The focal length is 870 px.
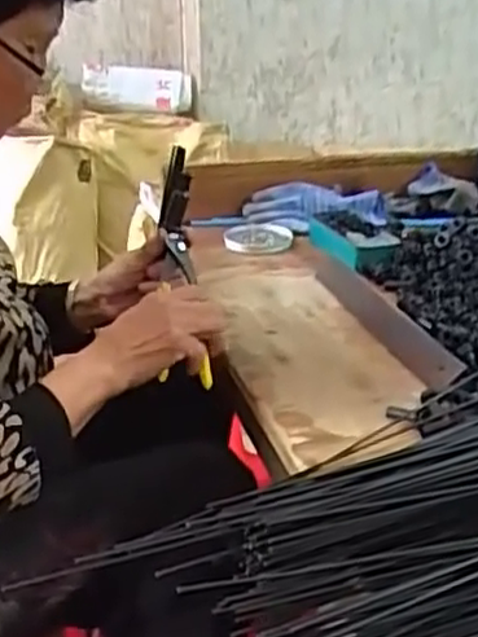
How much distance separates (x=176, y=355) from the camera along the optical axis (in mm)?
775

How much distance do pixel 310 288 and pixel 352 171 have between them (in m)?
0.292

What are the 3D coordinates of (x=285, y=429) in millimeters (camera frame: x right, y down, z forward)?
(39, 93, 722)

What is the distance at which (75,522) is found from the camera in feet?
2.540

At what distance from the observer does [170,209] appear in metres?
0.906

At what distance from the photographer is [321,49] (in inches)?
111.61

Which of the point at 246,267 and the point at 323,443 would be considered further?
the point at 246,267

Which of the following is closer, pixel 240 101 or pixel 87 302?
pixel 87 302

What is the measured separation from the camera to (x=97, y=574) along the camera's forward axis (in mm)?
766

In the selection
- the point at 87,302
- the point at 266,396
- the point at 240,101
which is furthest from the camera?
the point at 240,101

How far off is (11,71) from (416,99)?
2272 millimetres

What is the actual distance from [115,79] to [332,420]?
2.140 metres

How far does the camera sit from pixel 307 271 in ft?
3.515

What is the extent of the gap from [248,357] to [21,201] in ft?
4.368

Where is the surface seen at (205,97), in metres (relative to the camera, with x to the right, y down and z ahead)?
(-0.105, -0.686, 2.740)

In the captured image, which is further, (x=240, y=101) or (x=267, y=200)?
(x=240, y=101)

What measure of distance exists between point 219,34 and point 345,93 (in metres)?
0.471

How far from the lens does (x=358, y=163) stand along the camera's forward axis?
1245 mm

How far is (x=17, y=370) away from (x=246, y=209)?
0.490 metres

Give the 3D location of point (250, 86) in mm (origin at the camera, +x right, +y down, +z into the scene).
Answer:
(35, -695, 2639)

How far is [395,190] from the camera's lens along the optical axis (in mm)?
1260

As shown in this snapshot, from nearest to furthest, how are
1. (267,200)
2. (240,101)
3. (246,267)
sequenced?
(246,267)
(267,200)
(240,101)

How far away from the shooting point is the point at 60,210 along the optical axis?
2059mm
